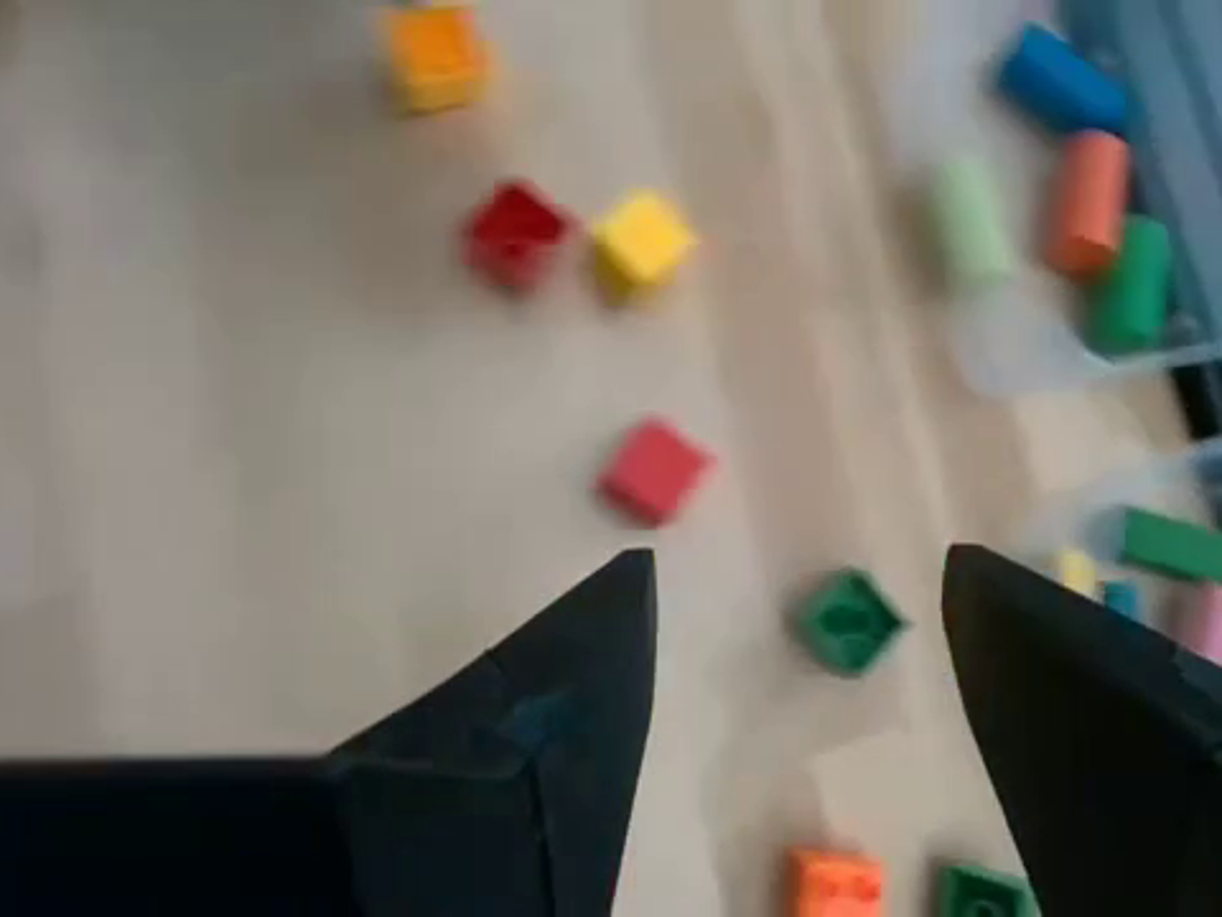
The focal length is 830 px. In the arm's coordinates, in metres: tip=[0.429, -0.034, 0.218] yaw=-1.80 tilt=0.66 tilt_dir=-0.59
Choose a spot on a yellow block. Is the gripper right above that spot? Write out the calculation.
Yellow block: pixel (439, 49)
Going straight down, the gripper lands at: (592, 647)
Offset right in the image: about -0.073 m
Offset up in the image: about 0.223 m
Image right, in the arm's axes = (cos(yaw), sin(yaw)) = (cos(-1.80), sin(-1.80)) = (-0.227, -0.974)
Image up, in the arm's axes = (-sin(yaw), cos(yaw)) = (0.974, -0.227)
Move = offset right * image right + offset up * image up = -0.073 * (-0.227, -0.974) + 0.223 * (0.974, -0.227) = (0.234, 0.020) m
Goal = tip + move = (0.429, -0.034) + (0.234, 0.020) = (0.663, -0.014) m
Distance to move = sqrt(0.234^2 + 0.020^2) = 0.235 m
Lined up (within 0.02 m)? 0.235 >= 0.02, so no
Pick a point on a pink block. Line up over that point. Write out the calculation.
Pink block: pixel (1213, 625)
Going straight down, the gripper lands at: (592, 647)
Offset right in the image: about 0.279 m
Offset up in the image: about 0.011 m
Image right, in the arm's axes = (cos(yaw), sin(yaw)) = (cos(-1.80), sin(-1.80)) = (-0.227, -0.974)
Image up, in the arm's axes = (-sin(yaw), cos(yaw)) = (0.974, -0.227)
Move = offset right * image right + offset up * image up = 0.279 * (-0.227, -0.974) + 0.011 * (0.974, -0.227) = (-0.053, -0.274) m
Goal = tip + move = (0.429, -0.034) + (-0.053, -0.274) = (0.376, -0.308) m
Distance to move = sqrt((-0.053)^2 + (-0.274)^2) = 0.279 m
Lined up before moving (within 0.02 m)? 0.279 >= 0.02, so no
